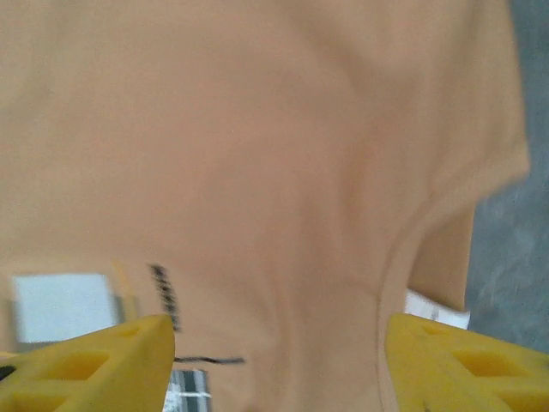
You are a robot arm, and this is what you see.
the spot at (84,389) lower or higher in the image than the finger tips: Lower.
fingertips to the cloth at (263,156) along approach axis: 4 inches.
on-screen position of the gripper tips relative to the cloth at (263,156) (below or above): Below.
